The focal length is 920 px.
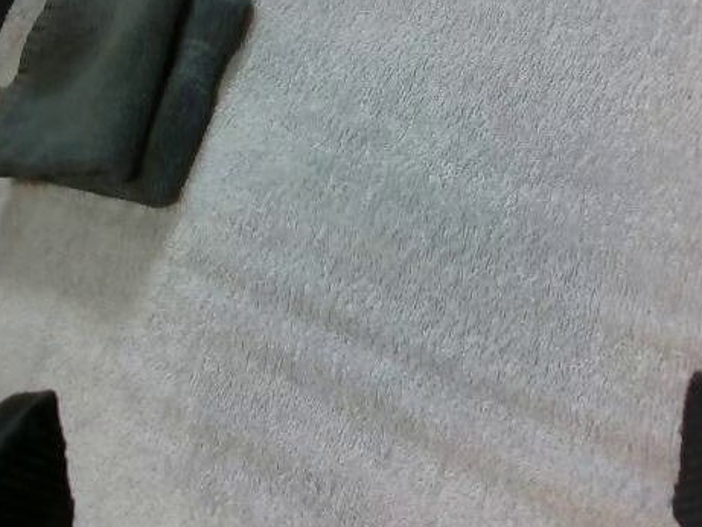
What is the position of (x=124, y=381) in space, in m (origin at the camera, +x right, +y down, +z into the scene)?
(-0.124, 0.065, 0.507)

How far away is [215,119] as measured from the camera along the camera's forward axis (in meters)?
0.543

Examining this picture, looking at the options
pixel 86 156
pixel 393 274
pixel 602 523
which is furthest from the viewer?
pixel 86 156

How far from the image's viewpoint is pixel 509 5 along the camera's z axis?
0.461m

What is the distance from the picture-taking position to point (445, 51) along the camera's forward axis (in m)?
0.472

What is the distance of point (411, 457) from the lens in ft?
1.320

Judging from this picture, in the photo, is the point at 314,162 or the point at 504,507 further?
the point at 314,162

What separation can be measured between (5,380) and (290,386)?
0.211m

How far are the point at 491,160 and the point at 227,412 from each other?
17.9 cm

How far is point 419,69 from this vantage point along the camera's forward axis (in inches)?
18.77

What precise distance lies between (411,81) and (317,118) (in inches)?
2.28

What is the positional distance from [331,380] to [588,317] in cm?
12.4

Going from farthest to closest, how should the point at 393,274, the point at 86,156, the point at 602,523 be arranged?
the point at 86,156 → the point at 393,274 → the point at 602,523

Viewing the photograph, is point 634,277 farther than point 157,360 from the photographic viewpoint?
No

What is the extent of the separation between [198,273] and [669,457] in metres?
0.263

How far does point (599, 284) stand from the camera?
15.21 inches

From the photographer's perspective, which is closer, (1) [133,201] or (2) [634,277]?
(2) [634,277]

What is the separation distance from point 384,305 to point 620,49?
157mm

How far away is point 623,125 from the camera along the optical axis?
0.406 meters

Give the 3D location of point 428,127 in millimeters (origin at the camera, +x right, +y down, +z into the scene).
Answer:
(39, -68, 461)

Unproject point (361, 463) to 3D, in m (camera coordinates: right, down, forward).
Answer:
(0.005, 0.089, 0.414)

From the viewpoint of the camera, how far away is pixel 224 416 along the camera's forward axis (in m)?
0.463

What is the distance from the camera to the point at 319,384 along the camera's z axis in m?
0.440
